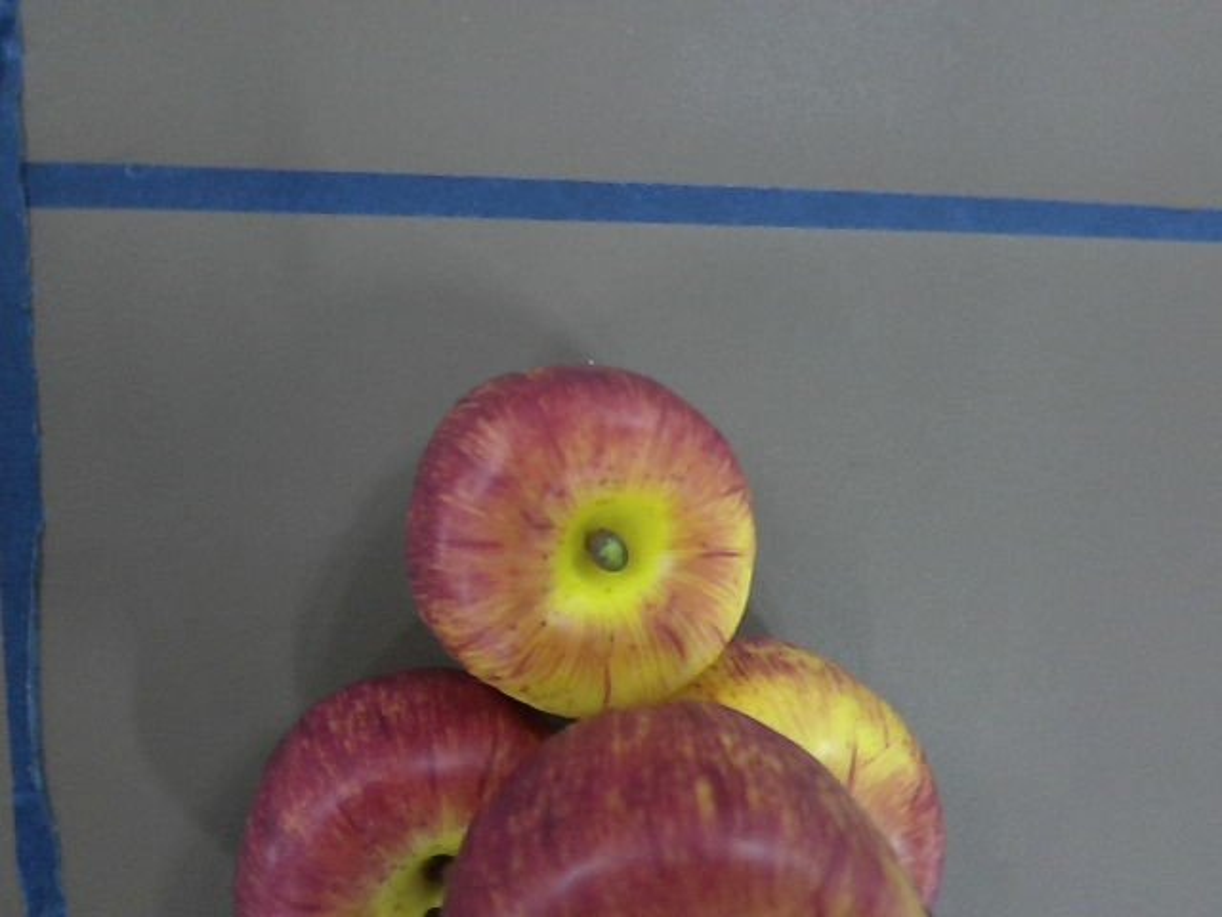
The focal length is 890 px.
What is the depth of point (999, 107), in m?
0.235
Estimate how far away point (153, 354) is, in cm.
19.5
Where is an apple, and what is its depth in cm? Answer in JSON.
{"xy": [583, 524], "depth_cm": 16.2}
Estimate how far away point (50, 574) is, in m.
0.194
